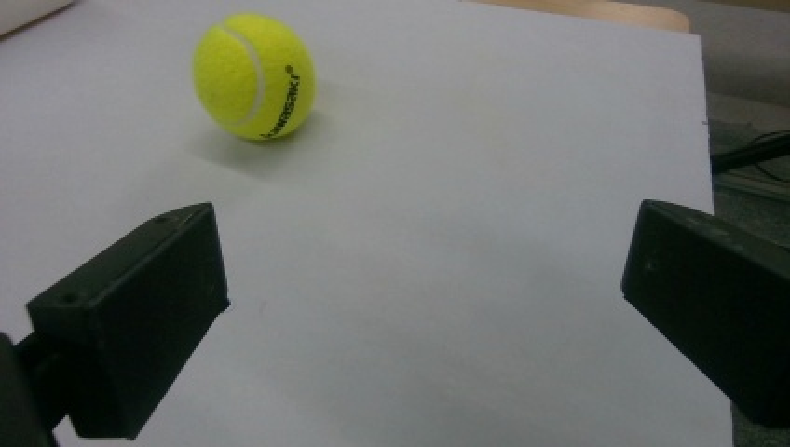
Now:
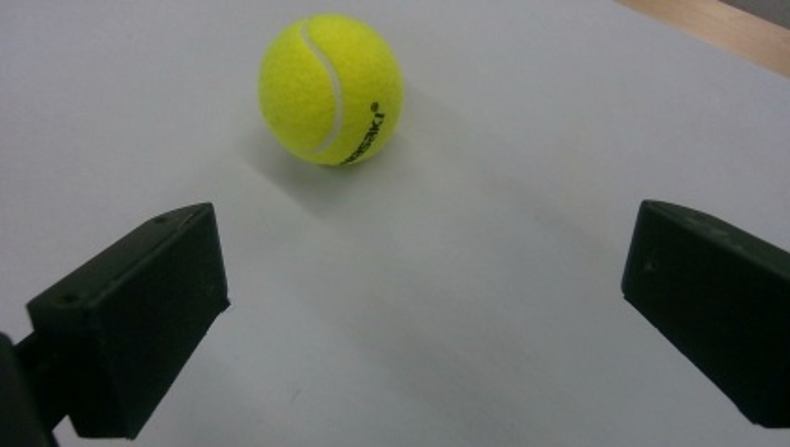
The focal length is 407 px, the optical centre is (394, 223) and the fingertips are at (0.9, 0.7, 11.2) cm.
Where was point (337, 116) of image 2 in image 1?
[259, 79]
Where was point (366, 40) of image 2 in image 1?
[272, 22]
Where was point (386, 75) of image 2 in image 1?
[294, 46]
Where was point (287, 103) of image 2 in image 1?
[217, 77]
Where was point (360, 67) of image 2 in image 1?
[271, 39]
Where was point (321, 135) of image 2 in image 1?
[249, 97]
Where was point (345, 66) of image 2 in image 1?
[258, 39]
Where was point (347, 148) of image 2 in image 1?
[275, 109]
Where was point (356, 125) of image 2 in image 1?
[277, 85]
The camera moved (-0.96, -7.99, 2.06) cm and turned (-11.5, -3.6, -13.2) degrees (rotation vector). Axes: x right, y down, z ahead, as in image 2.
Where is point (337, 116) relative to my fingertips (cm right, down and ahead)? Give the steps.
Match in image 1: (259, 79)
Lens distortion: small
With the camera's turn undone = (259, 79) rotated by (11.5, 3.6, 13.2) degrees = (323, -45)
Shift in y = -45 - 116 = -161 px
Pixels from centre = -45 - 223 = -268 px
Depth = (focal length * move down - pixels from centre * move ahead) / shift = (407 * (-7.99) - (-268) * 2.06) / (-161) = (-3251.93 - (-552.08)) / (-161) = -2699.85 / (-161) = 16.8 cm
Right of the camera = (x - centre x) * depth / focal length = (337 - 394) * 16.8 / 407 = -2.4 cm
Down from the camera = (y - centre y) * depth / focal length = (116 - 223) * 16.8 / 407 = -4.4 cm
From the fingertips = (right, down, depth) - fingertips = (-2.4, -4.4, 16.8) - (0.9, 0.7, 11.2) = (-3.3, -5.1, 5.6) cm
Between the fingers? no
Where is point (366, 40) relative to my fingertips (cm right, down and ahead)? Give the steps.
Match in image 1: (272, 22)
Lens distortion: small
With the camera's turn undone = (272, 22) rotated by (11.5, 3.6, 13.2) degrees = (349, -112)
Shift in y = -112 - 40 = -152 px
Pixels from centre = -112 - 223 = -335 px
Depth = (focal length * move down - pixels from centre * move ahead) / shift = (407 * (-7.99) - (-335) * 2.06) / (-152) = (-3251.93 - (-690.1)) / (-152) = -2561.83 / (-152) = 16.9 cm
Right of the camera = (x - centre x) * depth / focal length = (366 - 394) * 16.9 / 407 = -1.2 cm
Down from the camera = (y - centre y) * depth / focal length = (40 - 223) * 16.9 / 407 = -7.6 cm
From the fingertips = (right, down, depth) - fingertips = (-1.2, -7.6, 16.9) - (0.9, 0.7, 11.2) = (-2.1, -8.3, 5.7) cm
Between the fingers? no
